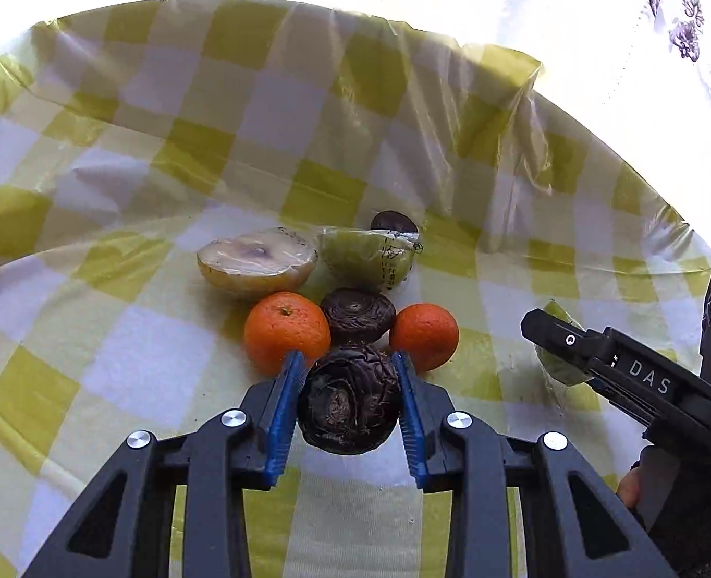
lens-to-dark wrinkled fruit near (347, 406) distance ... 97 mm
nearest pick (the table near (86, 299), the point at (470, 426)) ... the point at (470, 426)
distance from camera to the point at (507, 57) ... 200 mm
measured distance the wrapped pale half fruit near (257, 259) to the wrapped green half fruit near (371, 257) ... 61 mm
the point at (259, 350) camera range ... 136 mm
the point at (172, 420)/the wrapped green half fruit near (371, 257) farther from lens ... the wrapped green half fruit near (371, 257)
